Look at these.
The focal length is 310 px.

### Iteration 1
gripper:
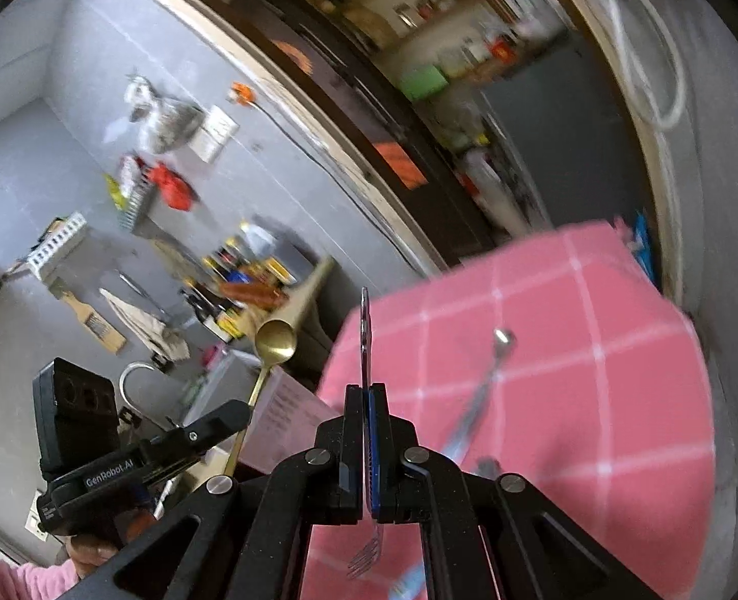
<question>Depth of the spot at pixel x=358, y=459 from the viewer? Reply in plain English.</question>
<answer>Roughly 0.072 metres.</answer>

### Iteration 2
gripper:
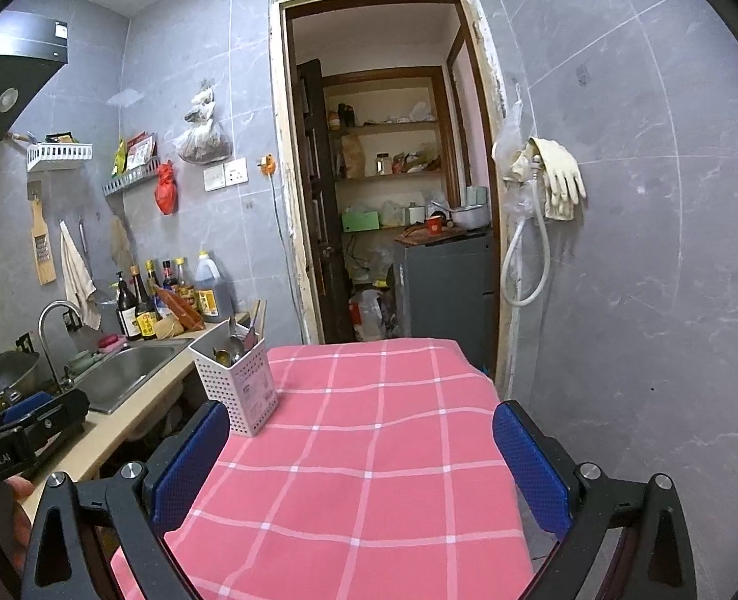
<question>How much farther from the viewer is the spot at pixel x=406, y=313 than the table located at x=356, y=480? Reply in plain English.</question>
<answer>The spot at pixel x=406, y=313 is 1.203 metres farther back.</answer>
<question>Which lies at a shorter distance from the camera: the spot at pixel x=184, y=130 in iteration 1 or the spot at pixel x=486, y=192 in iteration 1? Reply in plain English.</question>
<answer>The spot at pixel x=184, y=130 in iteration 1, it seems.</answer>
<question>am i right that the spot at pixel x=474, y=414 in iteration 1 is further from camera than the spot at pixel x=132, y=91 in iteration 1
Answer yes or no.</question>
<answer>No</answer>
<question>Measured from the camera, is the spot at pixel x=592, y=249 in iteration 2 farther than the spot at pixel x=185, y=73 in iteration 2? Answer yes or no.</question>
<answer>No</answer>
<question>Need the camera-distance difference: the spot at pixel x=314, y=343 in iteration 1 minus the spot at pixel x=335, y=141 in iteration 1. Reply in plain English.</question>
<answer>0.314 metres.</answer>
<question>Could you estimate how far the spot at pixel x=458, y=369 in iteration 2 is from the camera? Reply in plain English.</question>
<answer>Somewhere near 0.563 metres.</answer>
